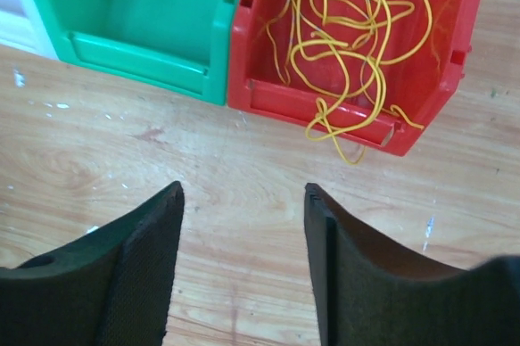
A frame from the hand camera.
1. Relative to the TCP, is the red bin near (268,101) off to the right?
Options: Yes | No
Yes
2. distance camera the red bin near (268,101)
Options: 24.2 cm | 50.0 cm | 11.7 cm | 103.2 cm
24.2 cm
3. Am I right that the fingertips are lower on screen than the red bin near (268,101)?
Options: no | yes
yes
